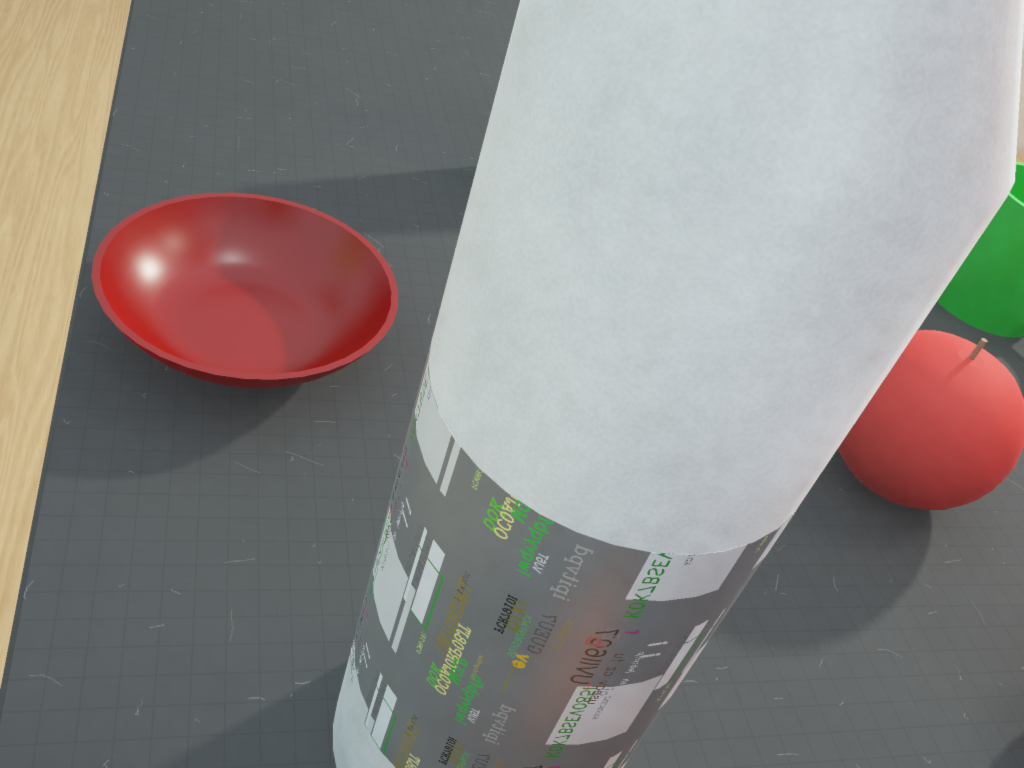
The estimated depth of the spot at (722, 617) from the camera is 231 millimeters.
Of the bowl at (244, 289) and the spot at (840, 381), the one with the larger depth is the bowl at (244, 289).
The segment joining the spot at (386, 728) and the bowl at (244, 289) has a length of 244 millimeters.
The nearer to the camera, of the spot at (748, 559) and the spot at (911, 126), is the spot at (911, 126).
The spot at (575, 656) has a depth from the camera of 214 millimeters.
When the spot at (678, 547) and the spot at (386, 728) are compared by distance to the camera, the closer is the spot at (678, 547).
